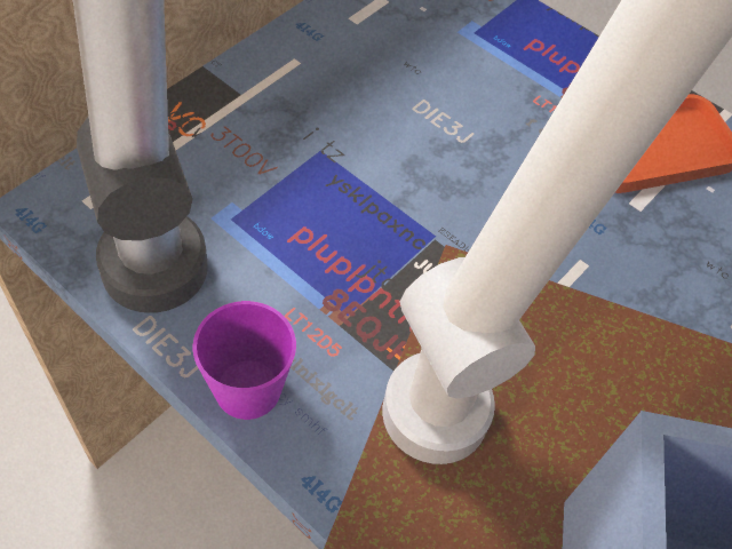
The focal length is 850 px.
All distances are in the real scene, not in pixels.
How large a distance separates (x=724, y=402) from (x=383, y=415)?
28.9 cm

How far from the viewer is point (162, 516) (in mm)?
1276

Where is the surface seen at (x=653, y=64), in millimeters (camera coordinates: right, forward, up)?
(128, 386, 93)

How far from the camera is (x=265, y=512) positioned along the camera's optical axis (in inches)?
50.89

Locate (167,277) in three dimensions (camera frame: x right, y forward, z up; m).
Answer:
(-0.167, 0.711, -0.002)

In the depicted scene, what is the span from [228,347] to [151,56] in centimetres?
25.0

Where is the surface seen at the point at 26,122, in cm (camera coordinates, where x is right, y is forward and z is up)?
(-30.4, 75.4, 13.6)

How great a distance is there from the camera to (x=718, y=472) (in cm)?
54.9

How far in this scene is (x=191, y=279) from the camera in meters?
0.718

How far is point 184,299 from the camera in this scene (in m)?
0.729

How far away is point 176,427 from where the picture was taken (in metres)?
1.356

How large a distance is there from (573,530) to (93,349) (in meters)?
0.680

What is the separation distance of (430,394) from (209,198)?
31.1 cm

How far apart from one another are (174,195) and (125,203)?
0.036 metres

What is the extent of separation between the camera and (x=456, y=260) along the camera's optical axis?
57.1 centimetres

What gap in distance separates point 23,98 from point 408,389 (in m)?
0.417

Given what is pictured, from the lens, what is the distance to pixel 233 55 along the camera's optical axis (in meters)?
0.913

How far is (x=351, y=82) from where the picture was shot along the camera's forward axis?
0.904 m
